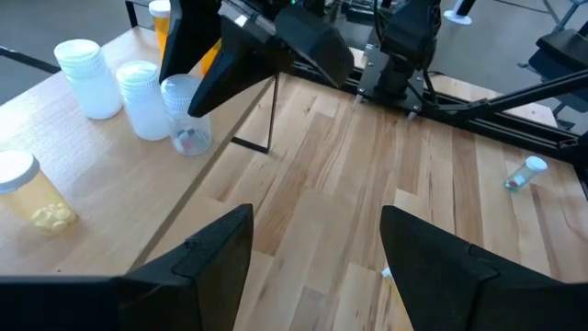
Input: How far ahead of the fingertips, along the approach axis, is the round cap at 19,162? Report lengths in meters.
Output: 0.056 meters.
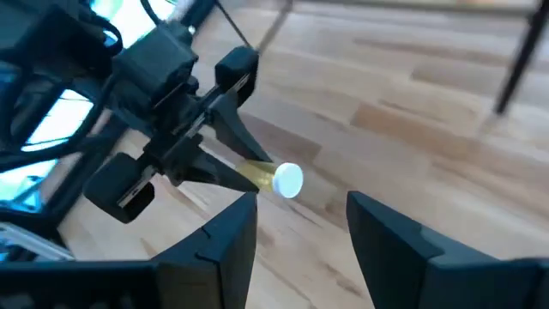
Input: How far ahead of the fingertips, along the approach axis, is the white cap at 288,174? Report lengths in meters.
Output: 0.118 meters.
